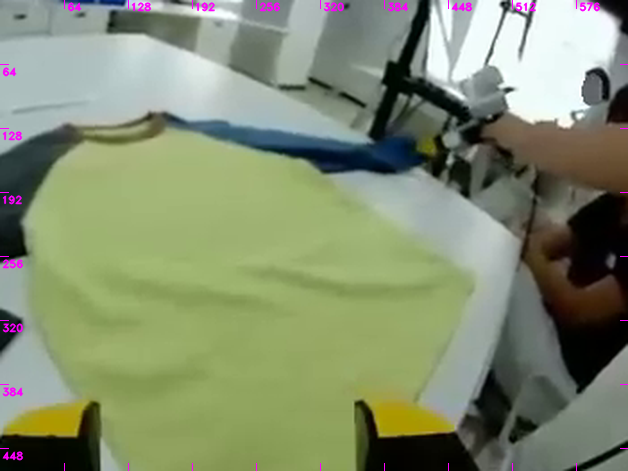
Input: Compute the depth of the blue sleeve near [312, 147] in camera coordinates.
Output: 50.2 centimeters
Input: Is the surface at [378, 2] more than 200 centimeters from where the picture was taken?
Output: yes
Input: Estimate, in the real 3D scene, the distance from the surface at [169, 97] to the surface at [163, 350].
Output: 46.6 centimeters
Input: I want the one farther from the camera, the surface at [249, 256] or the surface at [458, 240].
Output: the surface at [458, 240]
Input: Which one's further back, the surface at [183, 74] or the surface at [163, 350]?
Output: the surface at [183, 74]
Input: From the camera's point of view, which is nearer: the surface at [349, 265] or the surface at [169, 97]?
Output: the surface at [349, 265]
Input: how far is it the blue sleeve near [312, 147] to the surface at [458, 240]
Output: 22.8 centimeters
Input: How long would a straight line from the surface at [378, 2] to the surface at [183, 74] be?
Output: 442.1 centimeters
